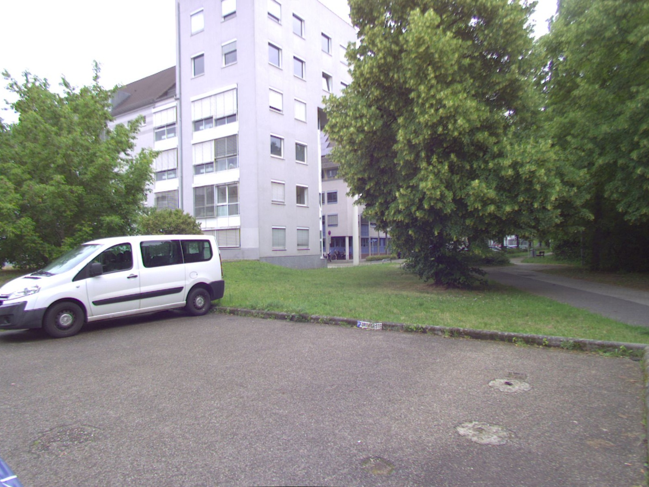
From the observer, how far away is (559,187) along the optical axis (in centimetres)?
1192

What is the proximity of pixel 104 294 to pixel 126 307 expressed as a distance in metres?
0.56

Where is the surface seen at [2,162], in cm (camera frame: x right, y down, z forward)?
(-1199, -293, 1425)

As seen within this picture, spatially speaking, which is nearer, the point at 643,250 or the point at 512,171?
the point at 512,171

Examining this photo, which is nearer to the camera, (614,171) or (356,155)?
(356,155)

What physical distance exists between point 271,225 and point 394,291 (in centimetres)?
1504

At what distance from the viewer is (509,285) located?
14.9 m

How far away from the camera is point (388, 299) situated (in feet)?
36.4

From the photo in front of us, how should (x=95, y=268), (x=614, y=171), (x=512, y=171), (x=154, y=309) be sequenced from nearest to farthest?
(x=95, y=268) < (x=154, y=309) < (x=512, y=171) < (x=614, y=171)

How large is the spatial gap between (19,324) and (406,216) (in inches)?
372

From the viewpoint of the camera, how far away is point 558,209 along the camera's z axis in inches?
506

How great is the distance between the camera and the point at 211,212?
2779 centimetres

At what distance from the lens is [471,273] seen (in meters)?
13.6

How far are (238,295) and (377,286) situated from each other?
207 inches

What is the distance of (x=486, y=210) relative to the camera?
35.4ft

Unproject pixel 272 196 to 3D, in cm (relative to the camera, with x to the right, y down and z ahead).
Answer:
(-355, -307, 2710)

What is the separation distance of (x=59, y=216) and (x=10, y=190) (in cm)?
198

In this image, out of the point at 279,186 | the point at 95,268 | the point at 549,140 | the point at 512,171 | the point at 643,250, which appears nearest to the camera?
the point at 95,268

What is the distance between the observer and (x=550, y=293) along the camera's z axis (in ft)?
40.7

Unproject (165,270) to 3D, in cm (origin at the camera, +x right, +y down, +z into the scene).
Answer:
(-357, 58, 884)

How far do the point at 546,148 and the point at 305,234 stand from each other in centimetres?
1932

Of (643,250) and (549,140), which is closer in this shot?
(549,140)

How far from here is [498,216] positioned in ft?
37.9
